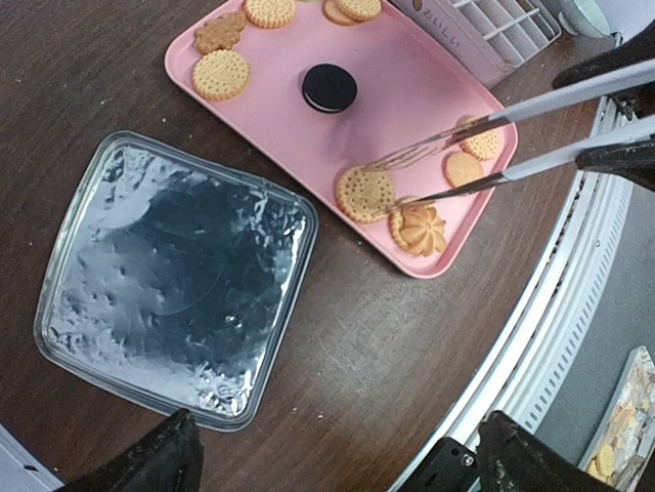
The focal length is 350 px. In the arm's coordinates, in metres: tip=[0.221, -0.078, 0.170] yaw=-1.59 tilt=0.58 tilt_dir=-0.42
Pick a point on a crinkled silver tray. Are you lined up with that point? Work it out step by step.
Crinkled silver tray: pixel (180, 258)
Going straight down, the gripper lands at: (285, 349)
Error right in the picture ≈ -0.080 m
Error up in the picture ≈ 0.065 m
Picture right, in the arm's axes = (cos(yaw), sin(yaw)) = (cos(-1.59), sin(-1.59)) = (-0.019, -1.000)
Picture up, in the arm's axes = (-sin(yaw), cos(yaw)) = (1.000, -0.019)
Move = error right × picture right + error up × picture up = -0.080 × (-0.019, -1.000) + 0.065 × (1.000, -0.019) = (0.067, 0.079) m
New position = tip + move = (0.221, -0.078) + (0.067, 0.079) = (0.288, 0.001) m
Distance to move = √(0.067² + 0.079²) = 0.104 m
Lined up (within 0.02 m)? 0.104 ≥ 0.02, so no
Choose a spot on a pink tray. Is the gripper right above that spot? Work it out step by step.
Pink tray: pixel (417, 91)
Going straight down, the gripper lands at: (285, 349)
Error right in the picture ≈ 0.116 m
Error up in the picture ≈ 0.233 m
Picture right, in the arm's axes = (cos(yaw), sin(yaw)) = (cos(-1.59), sin(-1.59)) = (-0.019, -1.000)
Picture up, in the arm's axes = (-sin(yaw), cos(yaw)) = (1.000, -0.019)
Move = error right × picture right + error up × picture up = 0.116 × (-0.019, -1.000) + 0.233 × (1.000, -0.019) = (0.231, -0.120) m
New position = tip + move = (0.221, -0.078) + (0.231, -0.120) = (0.452, -0.198) m
Distance to move = √(0.231² + (-0.120)²) = 0.260 m
Lined up (within 0.02 m)? 0.260 ≥ 0.02, so no
